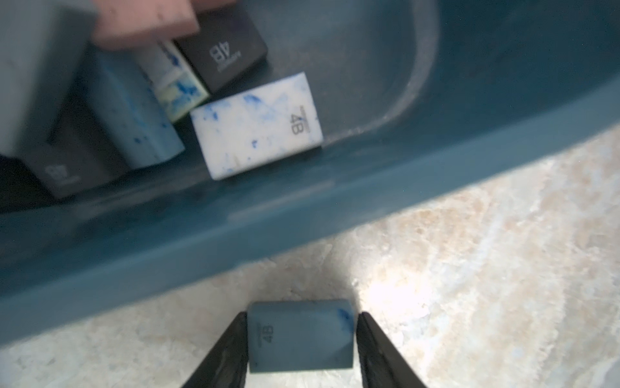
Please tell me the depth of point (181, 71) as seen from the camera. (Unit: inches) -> about 2.9 in
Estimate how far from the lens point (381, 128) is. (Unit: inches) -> about 3.4 in
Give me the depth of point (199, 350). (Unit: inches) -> about 3.9 in
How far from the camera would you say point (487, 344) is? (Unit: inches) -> about 4.1 in
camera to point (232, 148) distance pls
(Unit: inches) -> about 3.1 in
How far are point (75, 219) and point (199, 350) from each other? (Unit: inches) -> about 2.9 in
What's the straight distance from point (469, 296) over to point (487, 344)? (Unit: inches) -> about 1.0 in
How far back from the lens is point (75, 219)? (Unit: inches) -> about 3.5 in
